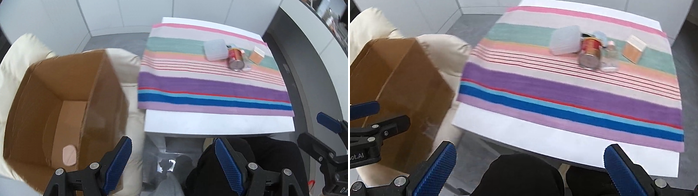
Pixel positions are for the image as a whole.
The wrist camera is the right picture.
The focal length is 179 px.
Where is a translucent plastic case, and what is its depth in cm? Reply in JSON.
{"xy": [564, 42], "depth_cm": 42.3}
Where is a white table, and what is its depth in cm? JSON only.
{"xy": [557, 142], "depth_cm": 34.1}
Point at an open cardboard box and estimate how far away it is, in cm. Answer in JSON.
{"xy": [391, 90], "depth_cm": 26.8}
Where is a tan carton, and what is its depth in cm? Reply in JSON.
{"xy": [633, 49], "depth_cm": 38.8}
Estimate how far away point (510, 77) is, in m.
0.436
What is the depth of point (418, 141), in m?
0.362
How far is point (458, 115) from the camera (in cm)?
40.1
